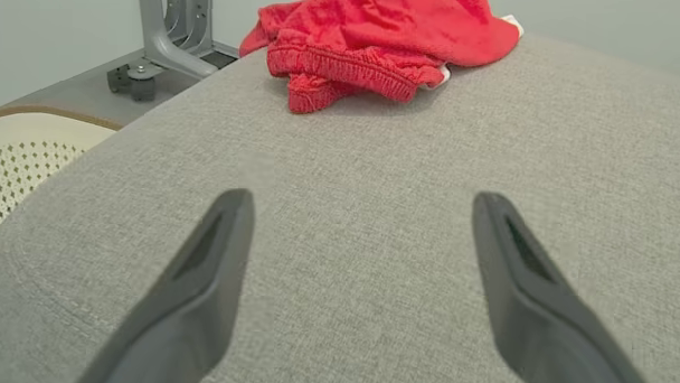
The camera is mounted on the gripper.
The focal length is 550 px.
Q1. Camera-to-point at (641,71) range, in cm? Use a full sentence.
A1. The camera sees the point at (641,71) at a depth of 48.4 cm.

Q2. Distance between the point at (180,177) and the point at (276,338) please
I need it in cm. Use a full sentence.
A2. The estimated distance from the point at (276,338) to the point at (180,177) is 11.4 cm.

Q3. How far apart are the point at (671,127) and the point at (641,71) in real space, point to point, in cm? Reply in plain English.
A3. Straight-line distance, the point at (671,127) to the point at (641,71): 11.7 cm.

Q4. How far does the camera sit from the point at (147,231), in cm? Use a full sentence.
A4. The range from the camera to the point at (147,231) is 27.1 cm.

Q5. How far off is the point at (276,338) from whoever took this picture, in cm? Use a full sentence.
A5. Measured from the camera, the point at (276,338) is 23.6 cm away.

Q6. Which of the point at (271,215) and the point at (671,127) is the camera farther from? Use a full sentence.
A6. As for the point at (271,215) and the point at (671,127), the farther away is the point at (671,127).

